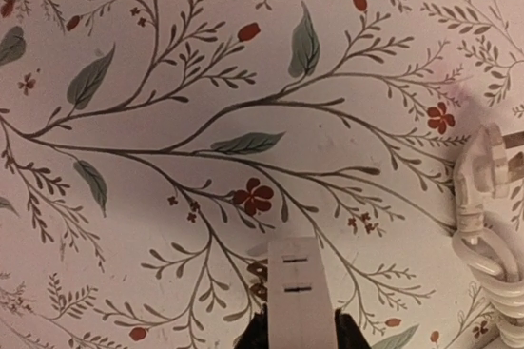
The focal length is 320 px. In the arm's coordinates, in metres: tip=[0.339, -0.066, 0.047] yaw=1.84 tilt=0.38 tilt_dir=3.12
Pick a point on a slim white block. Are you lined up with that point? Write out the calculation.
Slim white block: pixel (293, 290)
Going straight down, the gripper lands at: (302, 326)
Offset right in the image ~ -0.003 m
Offset up in the image ~ 0.018 m
Image right, in the arm's axes = (cos(yaw), sin(yaw)) = (cos(1.84), sin(1.84)) = (-0.266, 0.964)
Image up, in the arm's axes = (-sin(yaw), cos(yaw)) = (-0.964, -0.266)
Move = offset right * image right + offset up * image up = -0.003 * (-0.266, 0.964) + 0.018 * (-0.964, -0.266) = (-0.017, -0.008) m
Target = tip + move = (0.339, -0.066) + (-0.017, -0.008) = (0.322, -0.074) m
Distance to move = sqrt((-0.017)**2 + (-0.008)**2) = 0.019 m
Lined up (within 0.02 m)? 0.019 < 0.02, so yes
